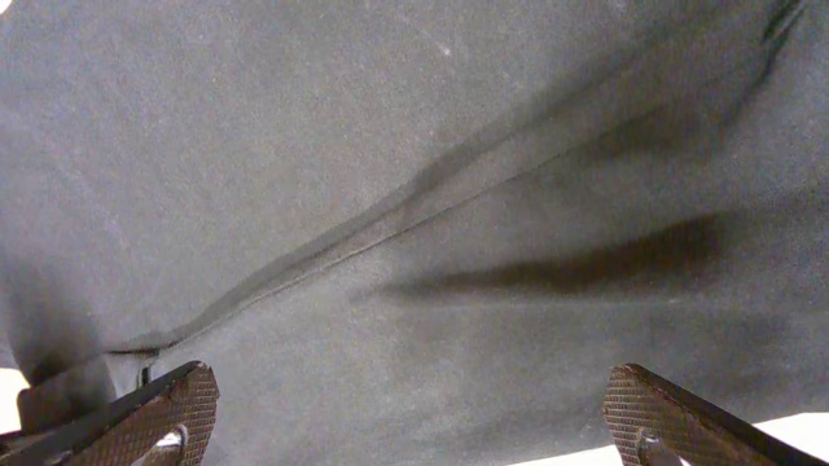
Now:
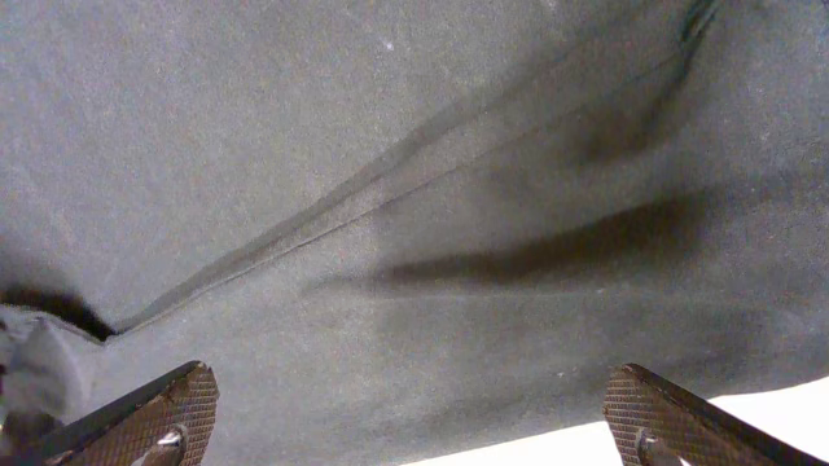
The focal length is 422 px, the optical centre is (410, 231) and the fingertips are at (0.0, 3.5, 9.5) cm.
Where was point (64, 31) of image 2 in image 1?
[125, 44]
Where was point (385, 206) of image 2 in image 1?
[440, 214]
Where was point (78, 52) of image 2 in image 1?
[138, 64]
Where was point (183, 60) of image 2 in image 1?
[238, 69]
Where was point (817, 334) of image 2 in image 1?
out of view
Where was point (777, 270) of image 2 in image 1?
out of view
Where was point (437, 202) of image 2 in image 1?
[496, 209]
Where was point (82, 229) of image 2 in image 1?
[135, 235]
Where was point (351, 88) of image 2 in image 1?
[407, 94]
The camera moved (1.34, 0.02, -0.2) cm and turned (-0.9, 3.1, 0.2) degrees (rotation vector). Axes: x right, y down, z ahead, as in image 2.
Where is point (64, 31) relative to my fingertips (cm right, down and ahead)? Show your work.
In image 1: (125, 44)
Lens distortion: small
Corrected for the turn = (125, 44) rotated by (0.9, -3.1, -0.2) degrees = (87, 29)
Disparity in x = 87 − 64 = 23 px
Pixels from centre = 87 − 410 = -323 px
Depth = (focal length × move right − pixels from centre × move ahead) / disparity = (422 × 1.34 − (-323) × (-0.2)) / 23 = (565.48 − 64.6) / 23 = 500.88 / 23 = 21.8 cm
Right of the camera ≈ -18.2 cm
Down from the camera ≈ -10.4 cm
Offset = (right, down, depth) − fingertips = (-18.2, -10.4, 21.8) − (0.0, 3.5, 9.5) = (-18.2, -13.9, 12.3) cm
Would the fingertips close on that exact spot? no
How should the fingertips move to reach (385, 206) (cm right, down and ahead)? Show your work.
In image 1: (440, 214)
Lens distortion: small
Corrected for the turn = (440, 214) rotated by (0.9, -3.1, -0.2) degrees = (417, 207)
Disparity in x = 417 − 385 = 32 px
Pixels from centre = 417 − 410 = 7 px
Depth = (focal length × move right − pixels from centre × move ahead) / disparity = (422 × 1.34 − 7 × (-0.2)) / 32 = (565.48 − (-1.4)) / 32 = 566.88 / 32 = 17.7 cm
Right of the camera = (x − centre x) × depth / focal length = (385 − 410) × 17.7 / 422 = -1.0 cm
Down from the camera = (y − centre y) × depth / focal length = (206 − 231) × 17.7 / 422 = -1.0 cm
Offset = (right, down, depth) − fingertips = (-1.0, -1.0, 17.7) − (0.0, 3.5, 9.5) = (-1.0, -4.5, 8.2) cm
Would the fingertips close on that exact spot? no
